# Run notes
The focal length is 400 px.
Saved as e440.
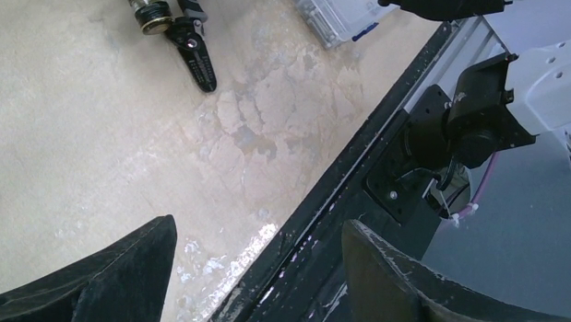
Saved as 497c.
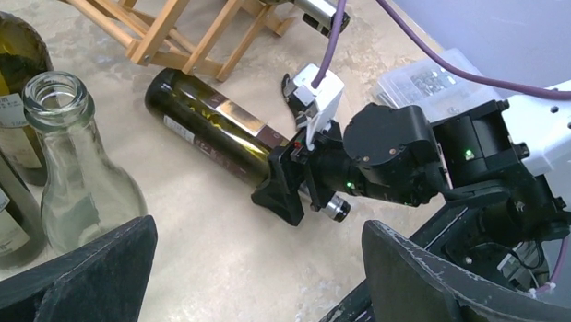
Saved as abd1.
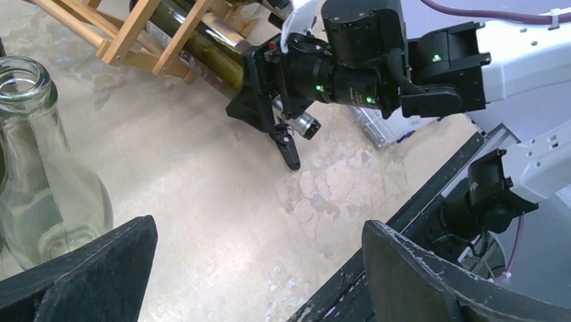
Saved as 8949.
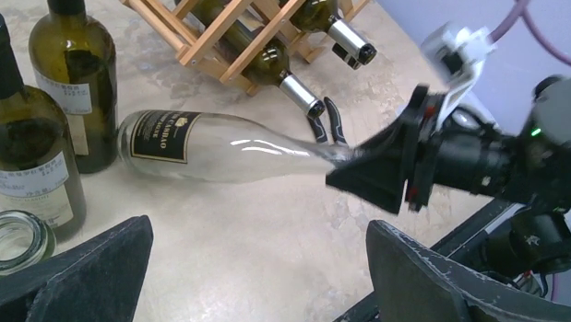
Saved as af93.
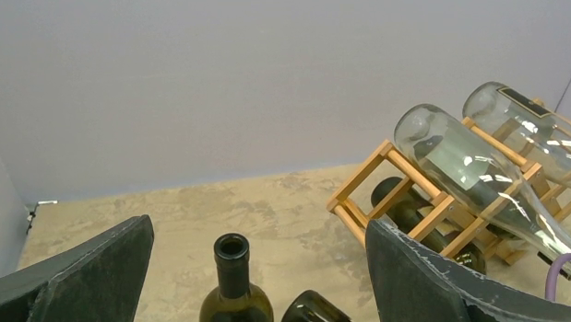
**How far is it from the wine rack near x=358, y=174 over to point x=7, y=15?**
About 0.564 m

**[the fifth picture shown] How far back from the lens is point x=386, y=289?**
About 0.120 m

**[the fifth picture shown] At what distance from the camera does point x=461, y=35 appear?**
About 0.774 m

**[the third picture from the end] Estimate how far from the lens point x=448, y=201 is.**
About 0.619 m

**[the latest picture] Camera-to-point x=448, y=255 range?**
About 0.538 m

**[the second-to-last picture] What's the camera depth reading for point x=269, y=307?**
About 0.489 m

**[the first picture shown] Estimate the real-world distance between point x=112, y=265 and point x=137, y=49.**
About 0.312 m

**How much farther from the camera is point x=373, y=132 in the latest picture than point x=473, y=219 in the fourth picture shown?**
0.198 m

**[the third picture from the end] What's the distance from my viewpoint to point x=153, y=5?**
About 0.376 m

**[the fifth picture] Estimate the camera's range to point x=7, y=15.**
About 0.575 m

